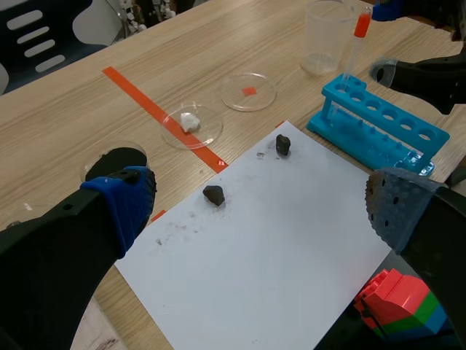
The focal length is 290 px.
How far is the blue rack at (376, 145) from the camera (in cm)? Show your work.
True span: about 16.3 cm
Opposite edges: (325, 100), (433, 165)
Apparent span = sqrt((433 - 325)^2 + (165 - 100)^2) = 126 px
Distance = focal length * true span / apparent span = 290 * 16.3 / 126 = 37.5 cm
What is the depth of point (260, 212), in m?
0.34
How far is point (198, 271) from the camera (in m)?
0.30
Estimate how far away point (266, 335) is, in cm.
26.6
